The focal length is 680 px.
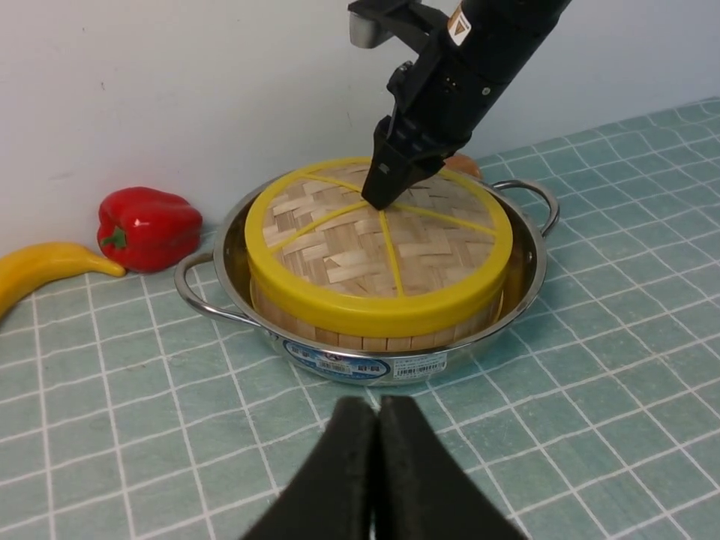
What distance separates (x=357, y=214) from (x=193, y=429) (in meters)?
0.20

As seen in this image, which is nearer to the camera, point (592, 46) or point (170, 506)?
point (170, 506)

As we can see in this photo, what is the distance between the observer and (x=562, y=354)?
523 mm

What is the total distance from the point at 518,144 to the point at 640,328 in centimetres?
31.5

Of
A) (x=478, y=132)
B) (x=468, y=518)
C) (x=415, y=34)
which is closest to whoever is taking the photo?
(x=468, y=518)

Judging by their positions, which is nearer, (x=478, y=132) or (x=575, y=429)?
(x=575, y=429)

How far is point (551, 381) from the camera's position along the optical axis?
1.647 feet

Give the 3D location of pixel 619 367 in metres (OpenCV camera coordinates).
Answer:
(0.197, 0.075, 0.515)

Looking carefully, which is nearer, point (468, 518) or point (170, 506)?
point (468, 518)

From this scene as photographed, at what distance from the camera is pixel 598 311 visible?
1.845 feet

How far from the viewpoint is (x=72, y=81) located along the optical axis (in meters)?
0.55

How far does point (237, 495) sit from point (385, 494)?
0.36m

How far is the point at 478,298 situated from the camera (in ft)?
1.56

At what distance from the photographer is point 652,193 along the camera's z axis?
703 millimetres

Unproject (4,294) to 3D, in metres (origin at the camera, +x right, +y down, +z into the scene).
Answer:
(-0.298, 0.021, 0.572)

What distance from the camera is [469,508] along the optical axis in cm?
8.0

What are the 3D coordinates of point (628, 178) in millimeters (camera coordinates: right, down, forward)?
(285, -97, 721)

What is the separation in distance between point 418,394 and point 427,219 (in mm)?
135

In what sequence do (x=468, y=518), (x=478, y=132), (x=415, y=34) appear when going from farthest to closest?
(x=478, y=132)
(x=415, y=34)
(x=468, y=518)

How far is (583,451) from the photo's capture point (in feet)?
1.50

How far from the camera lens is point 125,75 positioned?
56.9 centimetres

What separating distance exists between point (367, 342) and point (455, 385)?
0.08 meters

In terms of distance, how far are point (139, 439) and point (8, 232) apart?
26.5cm
